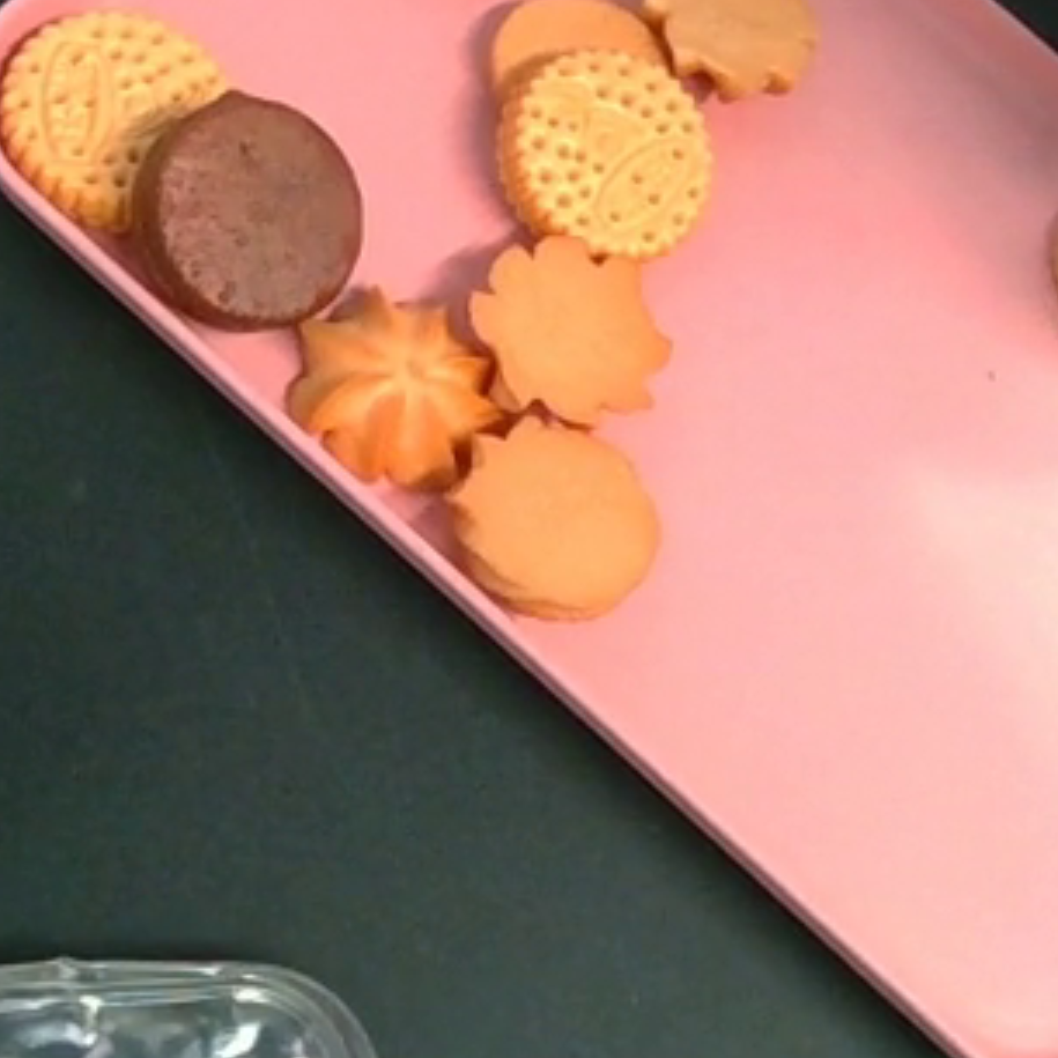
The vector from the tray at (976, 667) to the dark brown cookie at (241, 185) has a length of 178 millimetres.
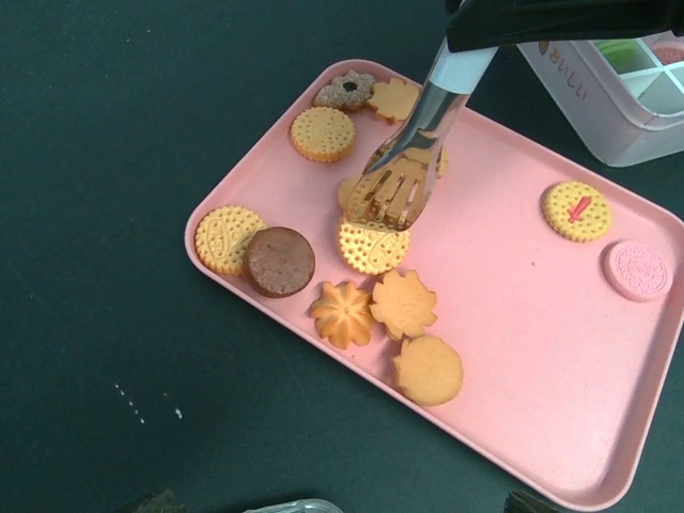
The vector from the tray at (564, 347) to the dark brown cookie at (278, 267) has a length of 187 millimetres.
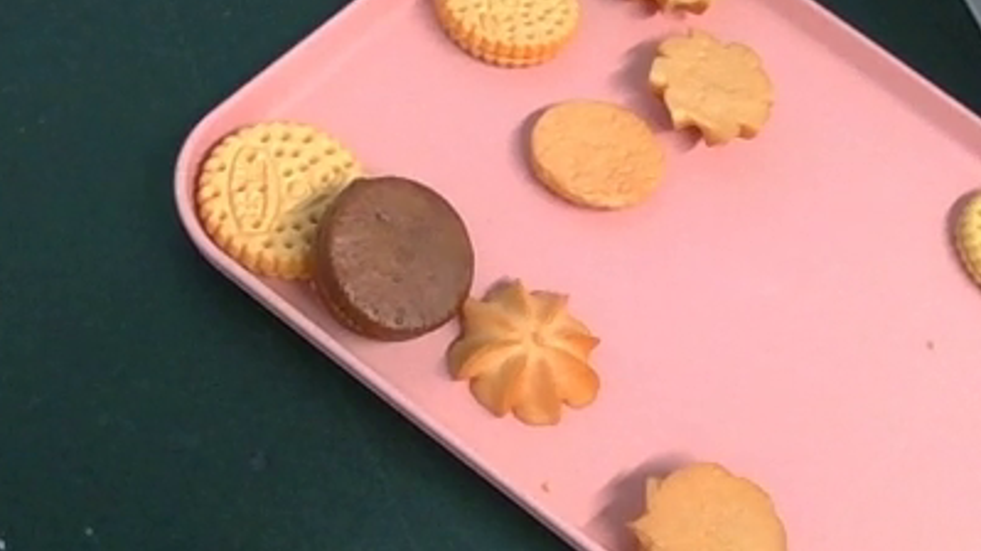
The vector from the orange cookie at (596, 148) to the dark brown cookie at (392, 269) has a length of 87 millimetres.
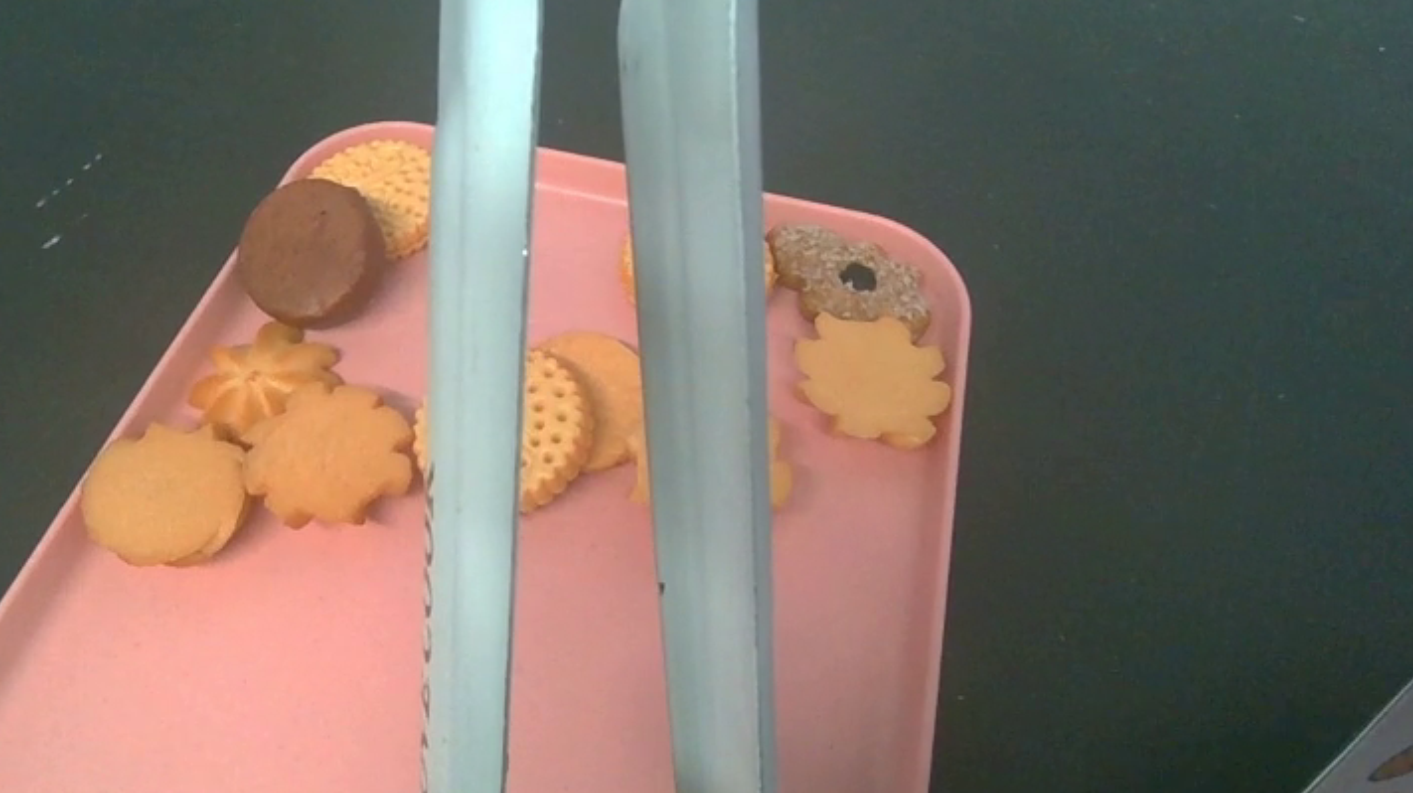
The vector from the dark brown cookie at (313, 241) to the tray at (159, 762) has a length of 143 millimetres.
